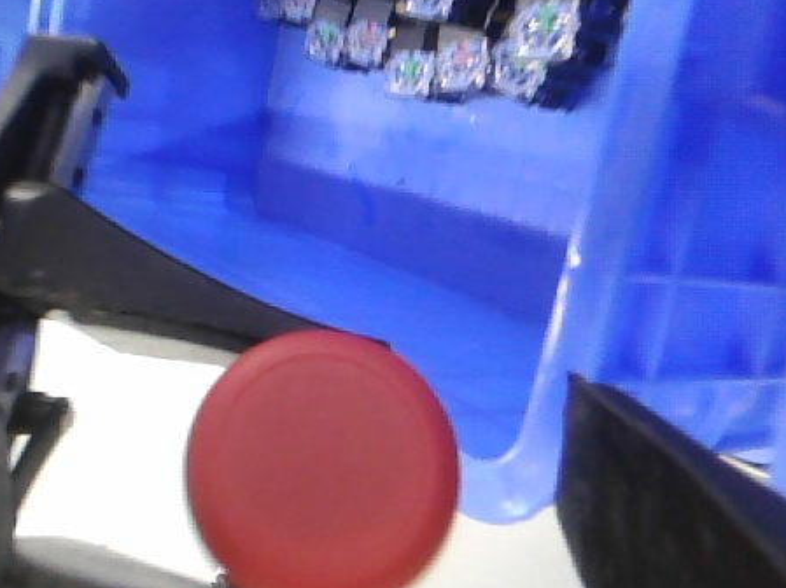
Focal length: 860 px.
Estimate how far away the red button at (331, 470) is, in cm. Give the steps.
Real span ≈ 3.6 cm
Opposite edges: (204, 534), (443, 414)
Span in pixels = √((443 − 204)² + (534 − 414)²) = 267 px
Depth = focal length × real span ÷ span in pixels = 860 × 3.6 ÷ 267 = 11.6 cm
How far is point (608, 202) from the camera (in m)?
0.174
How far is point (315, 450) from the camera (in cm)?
11.6
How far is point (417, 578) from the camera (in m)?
0.112
